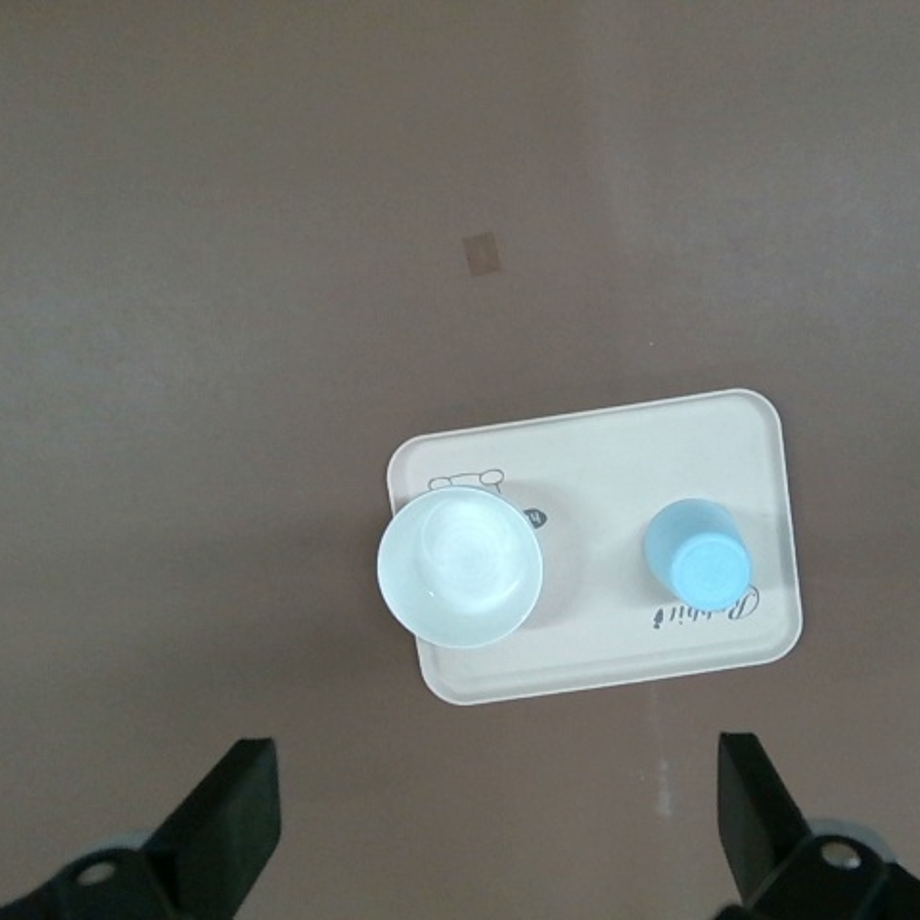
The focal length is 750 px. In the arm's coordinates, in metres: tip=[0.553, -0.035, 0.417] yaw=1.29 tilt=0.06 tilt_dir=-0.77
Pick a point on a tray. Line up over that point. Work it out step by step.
Tray: at (587, 474)
Where the gripper would land: (550, 471)
Error right in the picture ≈ 0.029 m
Error up in the picture ≈ -0.002 m
Picture right, in the arm's axes = (cos(yaw), sin(yaw)) = (cos(1.29), sin(1.29)) = (0.277, 0.961)
Picture up, in the arm's axes = (-sin(yaw), cos(yaw)) = (-0.961, 0.277)
Move = error right × picture right + error up × picture up = 0.029 × (0.277, 0.961) + (-0.002) × (-0.961, 0.277) = (0.010, 0.027) m
Goal = tip + move = (0.553, -0.035) + (0.010, 0.027) = (0.563, -0.008) m
Length of the move = √(0.010² + 0.027²) = 0.029 m
Lined up already (within 0.02 m)? 0.029 ≥ 0.02, so no
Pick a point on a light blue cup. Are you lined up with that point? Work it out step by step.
Light blue cup: at (698, 556)
Where the gripper would land: (550, 471)
Error right in the picture ≈ 0.101 m
Error up in the picture ≈ -0.047 m
Picture right, in the arm's axes = (cos(yaw), sin(yaw)) = (cos(1.29), sin(1.29)) = (0.277, 0.961)
Picture up, in the arm's axes = (-sin(yaw), cos(yaw)) = (-0.961, 0.277)
Move = error right × picture right + error up × picture up = 0.101 × (0.277, 0.961) + (-0.047) × (-0.961, 0.277) = (0.073, 0.084) m
Goal = tip + move = (0.553, -0.035) + (0.073, 0.084) = (0.626, 0.049) m
Length of the move = √(0.073² + 0.084²) = 0.111 m
Lined up (within 0.02 m)? 0.111 ≥ 0.02, so no
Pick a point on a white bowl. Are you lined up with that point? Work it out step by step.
White bowl: at (459, 560)
Where the gripper would land: (550, 471)
Error right in the picture ≈ -0.071 m
Error up in the picture ≈ -0.065 m
Picture right, in the arm's axes = (cos(yaw), sin(yaw)) = (cos(1.29), sin(1.29)) = (0.277, 0.961)
Picture up, in the arm's axes = (-sin(yaw), cos(yaw)) = (-0.961, 0.277)
Move = error right × picture right + error up × picture up = -0.071 × (0.277, 0.961) + (-0.065) × (-0.961, 0.277) = (0.043, -0.086) m
Goal = tip + move = (0.553, -0.035) + (0.043, -0.086) = (0.596, -0.121) m
Length of the move = √(0.043² + (-0.086)²) = 0.096 m
Lined up (within 0.02 m)? 0.096 ≥ 0.02, so no
